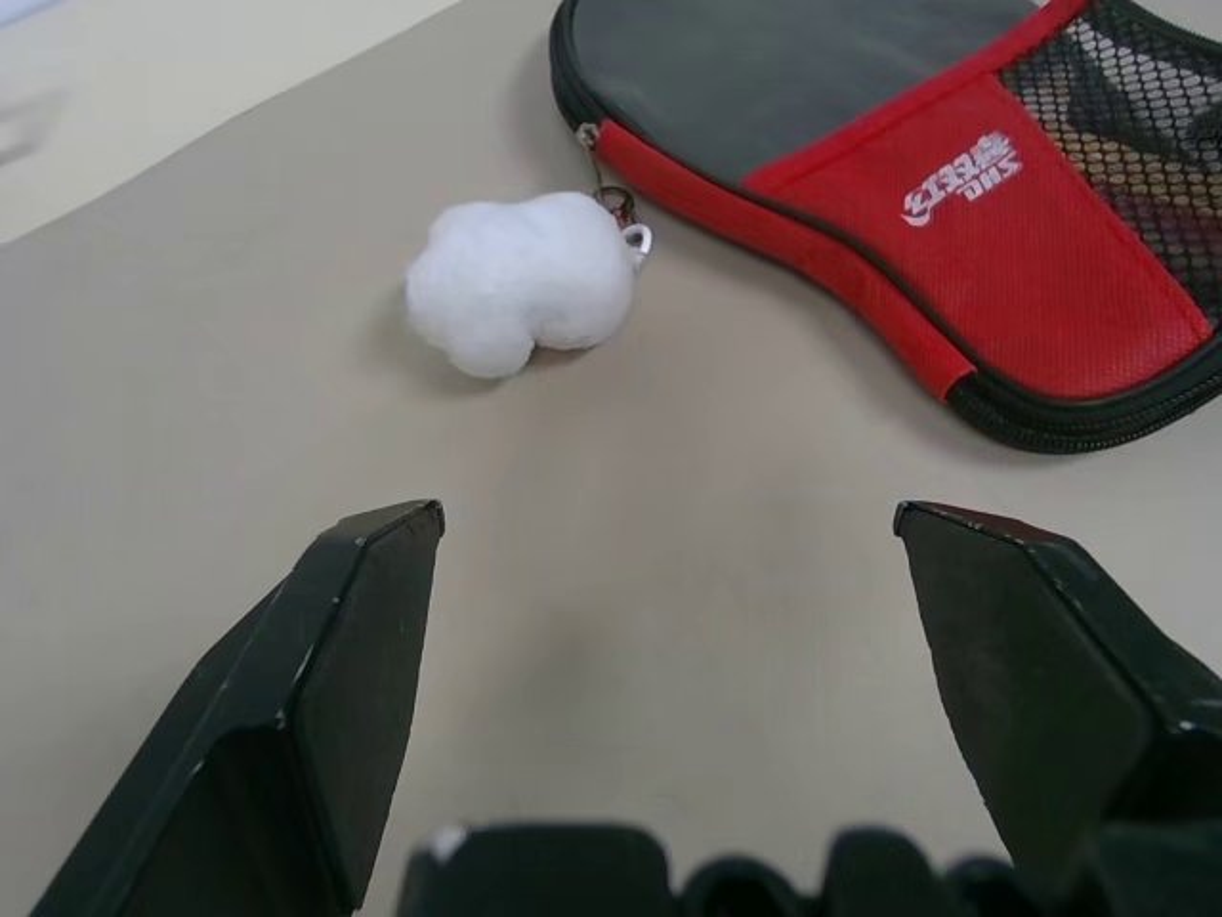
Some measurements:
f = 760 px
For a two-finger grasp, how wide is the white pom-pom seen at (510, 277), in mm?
around 37 mm
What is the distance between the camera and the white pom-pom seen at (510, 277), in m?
around 0.187 m
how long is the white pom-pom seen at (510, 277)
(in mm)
around 60 mm
